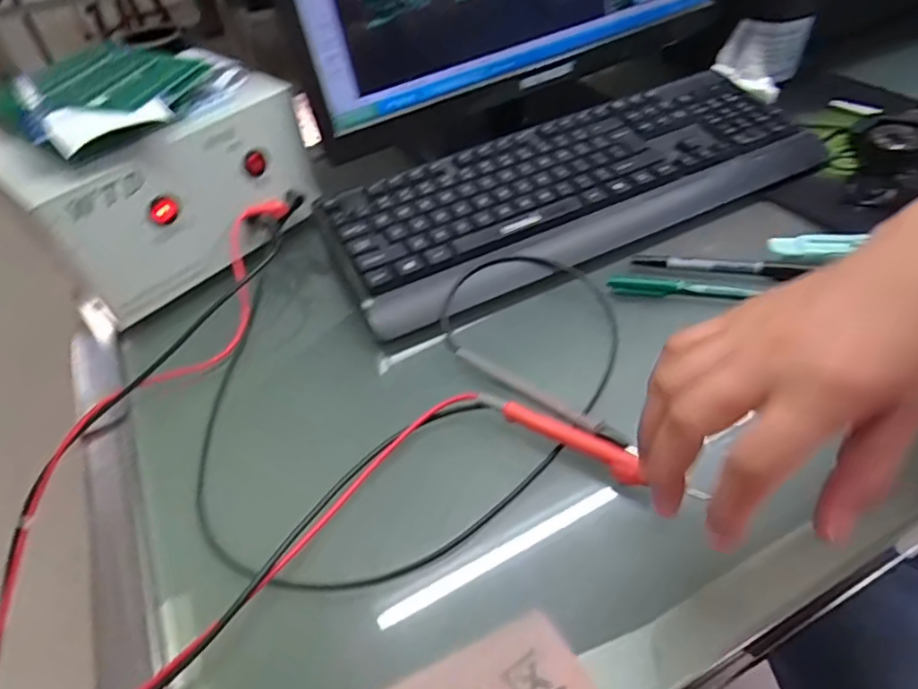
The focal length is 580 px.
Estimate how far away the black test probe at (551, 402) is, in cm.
37.2
